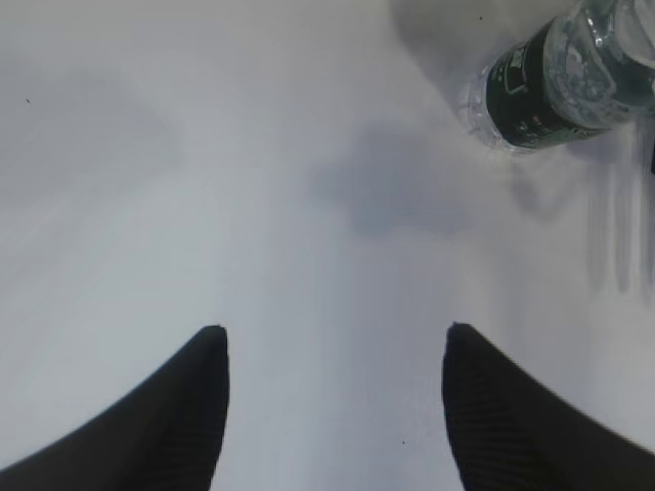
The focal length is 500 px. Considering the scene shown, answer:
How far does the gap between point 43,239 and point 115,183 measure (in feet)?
0.146

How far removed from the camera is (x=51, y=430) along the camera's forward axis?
0.840ft

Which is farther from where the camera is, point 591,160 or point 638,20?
point 591,160

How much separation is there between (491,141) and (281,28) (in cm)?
13.3

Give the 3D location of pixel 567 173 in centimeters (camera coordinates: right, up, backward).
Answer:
(14.6, 3.4, -30.8)

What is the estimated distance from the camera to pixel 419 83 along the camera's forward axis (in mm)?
291

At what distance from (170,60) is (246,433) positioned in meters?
0.202

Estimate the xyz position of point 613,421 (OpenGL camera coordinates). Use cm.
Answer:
(17.6, -11.9, -31.3)

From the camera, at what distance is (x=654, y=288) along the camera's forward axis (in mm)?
318

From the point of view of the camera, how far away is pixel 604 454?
0.069 m

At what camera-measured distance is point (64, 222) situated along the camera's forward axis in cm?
25.7

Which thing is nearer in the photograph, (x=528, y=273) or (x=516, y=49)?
(x=516, y=49)

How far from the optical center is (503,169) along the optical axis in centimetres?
30.0

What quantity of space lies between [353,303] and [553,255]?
0.126m

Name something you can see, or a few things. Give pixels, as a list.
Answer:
- water bottle (553, 78)

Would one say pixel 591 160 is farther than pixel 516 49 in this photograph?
Yes

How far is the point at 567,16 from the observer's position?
20.7 cm

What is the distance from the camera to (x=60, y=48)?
25.7 centimetres
